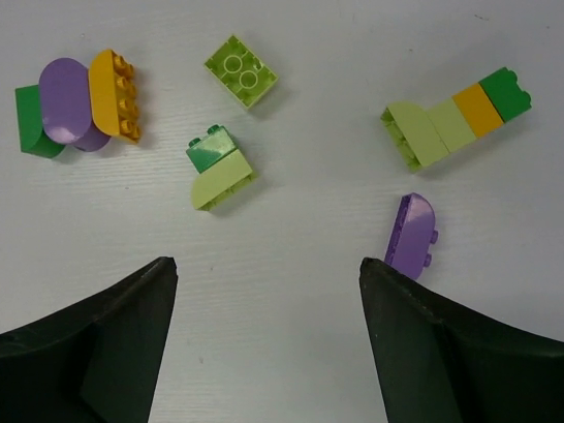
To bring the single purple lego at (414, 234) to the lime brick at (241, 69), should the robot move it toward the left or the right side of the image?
Left.
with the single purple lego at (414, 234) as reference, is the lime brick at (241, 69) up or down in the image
Up.
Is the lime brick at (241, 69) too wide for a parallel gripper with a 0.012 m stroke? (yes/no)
Yes.
